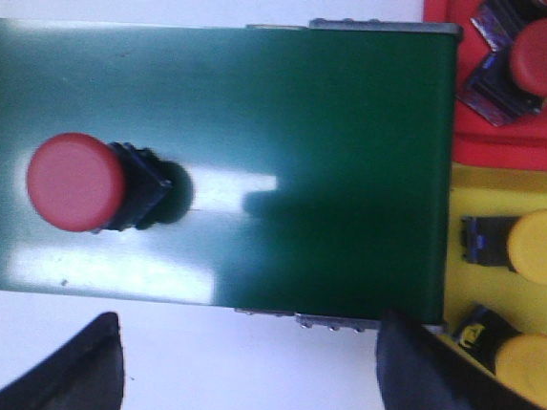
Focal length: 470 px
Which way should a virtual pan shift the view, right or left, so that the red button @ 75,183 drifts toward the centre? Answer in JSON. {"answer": "left"}
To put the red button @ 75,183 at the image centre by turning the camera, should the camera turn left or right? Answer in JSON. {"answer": "left"}
